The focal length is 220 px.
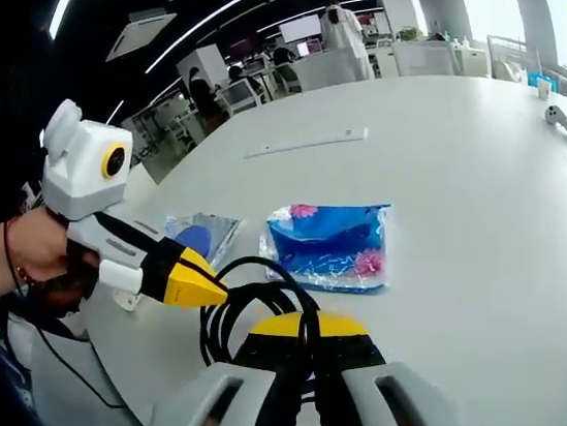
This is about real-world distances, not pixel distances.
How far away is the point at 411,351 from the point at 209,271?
0.175m

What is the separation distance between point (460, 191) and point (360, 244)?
0.156 meters

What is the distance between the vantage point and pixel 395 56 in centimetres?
95.8

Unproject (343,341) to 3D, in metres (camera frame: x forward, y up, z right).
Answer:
(0.073, -0.051, 0.022)

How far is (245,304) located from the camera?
16.4 cm

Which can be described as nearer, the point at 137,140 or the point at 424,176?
the point at 424,176

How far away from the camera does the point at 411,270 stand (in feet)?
0.573

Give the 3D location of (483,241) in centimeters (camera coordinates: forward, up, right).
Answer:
(15.1, -2.8, 20.4)

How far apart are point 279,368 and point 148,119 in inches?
243.20

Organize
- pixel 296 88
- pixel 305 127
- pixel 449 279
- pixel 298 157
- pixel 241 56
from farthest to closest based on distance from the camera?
pixel 241 56, pixel 296 88, pixel 305 127, pixel 298 157, pixel 449 279

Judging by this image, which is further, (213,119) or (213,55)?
(213,55)

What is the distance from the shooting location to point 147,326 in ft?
0.832

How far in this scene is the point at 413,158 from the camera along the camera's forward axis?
0.947 ft

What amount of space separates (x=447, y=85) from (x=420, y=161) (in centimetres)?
54.6

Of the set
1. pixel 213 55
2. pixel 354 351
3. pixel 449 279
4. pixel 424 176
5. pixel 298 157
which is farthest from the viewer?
pixel 213 55

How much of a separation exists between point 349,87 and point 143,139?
18.227 feet

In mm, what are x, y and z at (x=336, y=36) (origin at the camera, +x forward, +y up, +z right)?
(1755, 1941, 510)

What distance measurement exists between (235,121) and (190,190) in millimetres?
579

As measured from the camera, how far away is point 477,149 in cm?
24.3

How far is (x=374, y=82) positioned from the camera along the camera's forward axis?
2.336 feet

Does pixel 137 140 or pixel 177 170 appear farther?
pixel 137 140

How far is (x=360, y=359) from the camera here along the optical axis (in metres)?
0.059

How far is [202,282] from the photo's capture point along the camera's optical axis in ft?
0.469
